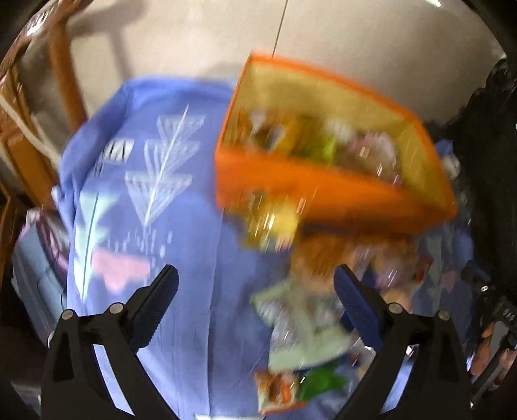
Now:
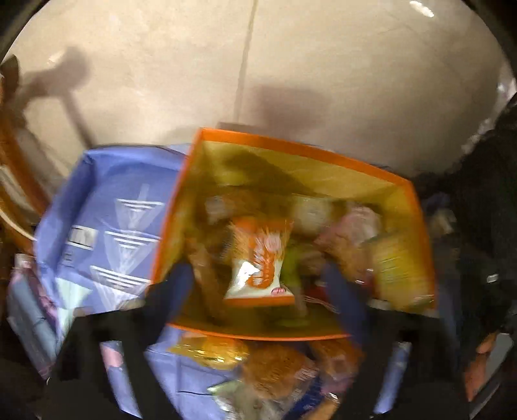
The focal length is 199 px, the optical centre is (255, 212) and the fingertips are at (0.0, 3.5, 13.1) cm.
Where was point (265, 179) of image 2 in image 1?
[300, 103]
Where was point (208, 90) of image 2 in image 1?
[253, 32]
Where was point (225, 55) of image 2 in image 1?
[271, 7]
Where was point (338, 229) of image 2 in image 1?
[363, 142]
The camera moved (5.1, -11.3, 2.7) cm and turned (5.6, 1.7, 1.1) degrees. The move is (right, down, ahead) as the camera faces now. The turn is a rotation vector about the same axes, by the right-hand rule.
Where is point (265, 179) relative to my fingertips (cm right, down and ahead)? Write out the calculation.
In image 1: (300, 103)
Lens distortion: too large to triangulate
Depth ≈ 30.0 cm
Right of the camera = (x − centre x) × depth / focal length = (265 − 255) × 30.0 / 199 = 1.5 cm
Down from the camera = (y − centre y) × depth / focal length = (179 − 212) × 30.0 / 199 = -5.0 cm
Offset = (right, down, depth) − fingertips = (1.5, -5.0, 30.0) − (0.0, 3.5, 13.1) = (1.5, -8.5, 16.9) cm
Between the fingers? no
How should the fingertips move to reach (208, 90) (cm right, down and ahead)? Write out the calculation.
In image 1: (253, 32)
Lens distortion: too large to triangulate
Depth ≈ 23.5 cm
Right of the camera ≈ -6.7 cm
Down from the camera ≈ -17.2 cm
Offset = (right, down, depth) − fingertips = (-6.7, -17.2, 23.5) − (0.0, 3.5, 13.1) = (-6.7, -20.7, 10.4) cm
Between the fingers? no
